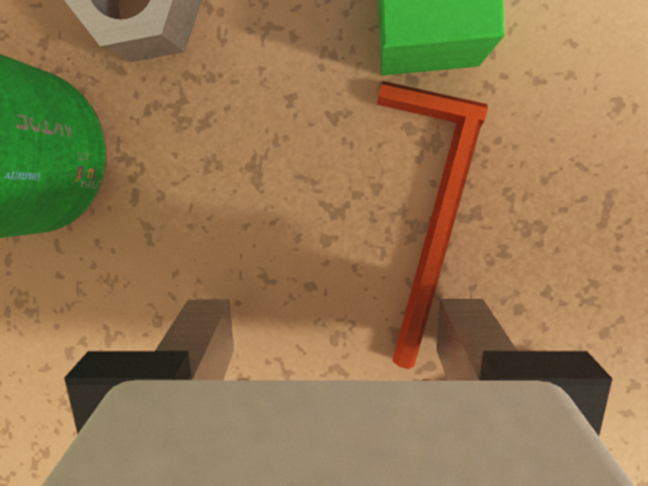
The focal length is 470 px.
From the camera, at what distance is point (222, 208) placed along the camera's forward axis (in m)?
0.153

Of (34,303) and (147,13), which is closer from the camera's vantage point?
(147,13)

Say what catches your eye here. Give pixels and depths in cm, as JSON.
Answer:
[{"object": "hex key", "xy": [443, 204], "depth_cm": 13.9}, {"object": "cube", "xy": [437, 33], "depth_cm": 11.3}]

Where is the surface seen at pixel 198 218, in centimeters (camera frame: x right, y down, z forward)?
(-4.1, -0.8, 15.4)

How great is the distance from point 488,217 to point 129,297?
0.121 m

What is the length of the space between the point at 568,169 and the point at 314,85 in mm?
81

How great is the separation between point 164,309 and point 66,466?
9.6 cm

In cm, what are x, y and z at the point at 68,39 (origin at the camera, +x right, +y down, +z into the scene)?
(-8.3, -6.6, 15.2)

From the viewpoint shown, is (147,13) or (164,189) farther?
(164,189)

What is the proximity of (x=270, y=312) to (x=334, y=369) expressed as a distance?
2.8 centimetres

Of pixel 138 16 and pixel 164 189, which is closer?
pixel 138 16

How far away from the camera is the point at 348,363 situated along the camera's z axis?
15.4 cm

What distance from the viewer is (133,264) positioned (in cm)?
15.8

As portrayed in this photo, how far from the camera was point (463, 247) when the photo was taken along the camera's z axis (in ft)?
0.479

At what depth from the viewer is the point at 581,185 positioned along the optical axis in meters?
0.141

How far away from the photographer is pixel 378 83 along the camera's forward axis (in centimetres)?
14.4

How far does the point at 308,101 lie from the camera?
14.6 centimetres

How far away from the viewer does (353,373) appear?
0.154 m
